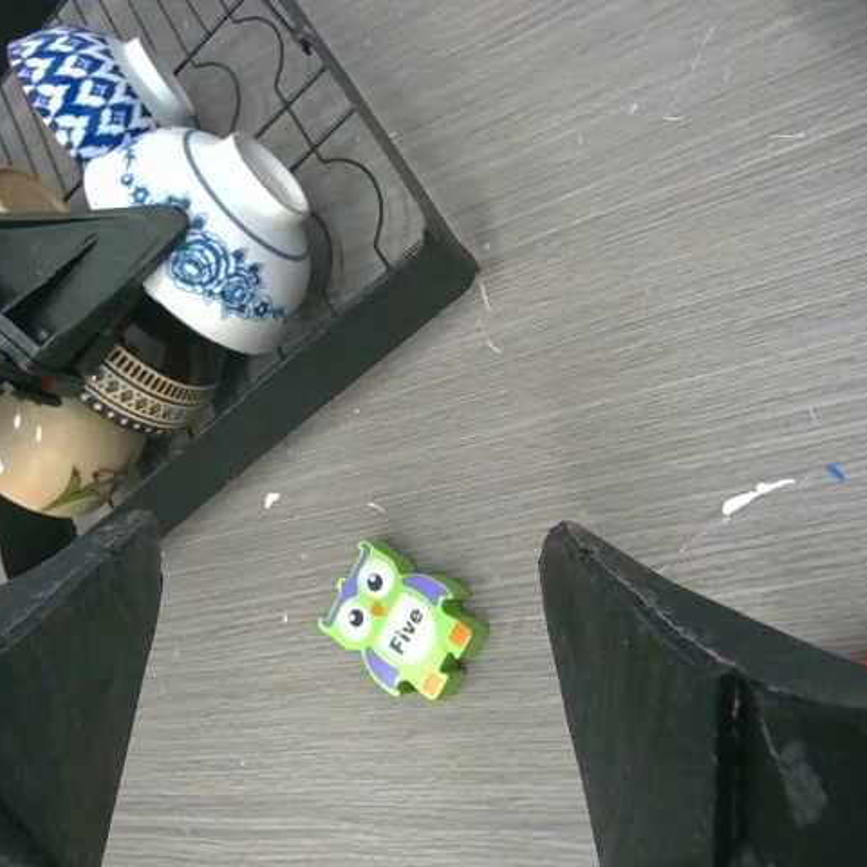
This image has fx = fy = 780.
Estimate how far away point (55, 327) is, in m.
0.302
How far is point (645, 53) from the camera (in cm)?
34.8
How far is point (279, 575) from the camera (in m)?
0.409
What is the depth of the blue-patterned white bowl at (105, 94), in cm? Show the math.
Physical size: about 6.6 cm
Edge pixels: (35, 108), (153, 63)
Size in the image = sqrt((153 - 35)^2 + (108 - 63)^2) = 126 px
Distance = focal length * physical size / size in the image = 780 * 6.6 / 126 = 40.9 cm
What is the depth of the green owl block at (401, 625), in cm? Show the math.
Physical size: about 6.6 cm
Edge pixels: (339, 594), (465, 658)
Size in the image = sqrt((465 - 339)^2 + (658 - 594)^2) = 141 px
Distance = focal length * physical size / size in the image = 780 * 6.6 / 141 = 36.5 cm
